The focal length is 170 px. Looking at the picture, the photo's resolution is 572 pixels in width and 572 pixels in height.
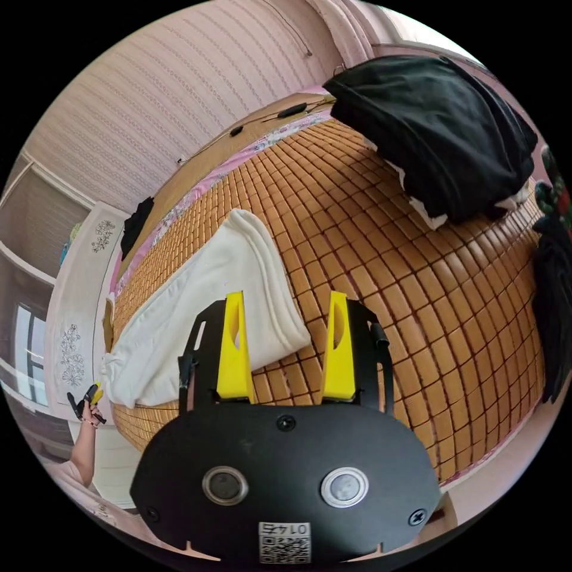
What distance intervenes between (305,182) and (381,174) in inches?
5.54

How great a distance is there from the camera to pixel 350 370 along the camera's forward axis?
6.5cm

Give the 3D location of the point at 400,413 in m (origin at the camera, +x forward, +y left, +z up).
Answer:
(0.123, -0.118, -0.125)

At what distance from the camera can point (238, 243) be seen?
0.279 m

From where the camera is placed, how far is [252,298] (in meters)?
0.228

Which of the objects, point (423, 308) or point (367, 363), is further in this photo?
point (423, 308)

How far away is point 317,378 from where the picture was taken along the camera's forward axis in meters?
0.173

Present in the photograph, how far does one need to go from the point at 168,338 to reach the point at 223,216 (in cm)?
30.1

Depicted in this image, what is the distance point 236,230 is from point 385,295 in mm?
265

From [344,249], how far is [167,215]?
2.694 ft

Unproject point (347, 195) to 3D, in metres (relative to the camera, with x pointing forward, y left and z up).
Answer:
(0.232, -0.096, 0.154)

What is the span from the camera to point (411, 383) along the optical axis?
5.07 inches

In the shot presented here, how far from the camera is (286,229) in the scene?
0.263 metres

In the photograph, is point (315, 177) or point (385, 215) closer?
point (385, 215)

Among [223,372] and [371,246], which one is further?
[371,246]

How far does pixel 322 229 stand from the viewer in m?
0.233

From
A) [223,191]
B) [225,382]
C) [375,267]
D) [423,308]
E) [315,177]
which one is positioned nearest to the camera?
[225,382]

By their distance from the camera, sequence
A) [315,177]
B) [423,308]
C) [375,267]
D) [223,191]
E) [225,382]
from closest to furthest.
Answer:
[225,382] → [423,308] → [375,267] → [315,177] → [223,191]

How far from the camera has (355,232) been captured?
8.21 inches

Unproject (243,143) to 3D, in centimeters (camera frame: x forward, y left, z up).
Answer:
(53.3, 18.1, 62.8)

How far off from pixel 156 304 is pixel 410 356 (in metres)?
0.536

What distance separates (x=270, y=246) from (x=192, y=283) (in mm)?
175

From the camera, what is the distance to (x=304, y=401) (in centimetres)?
16.9
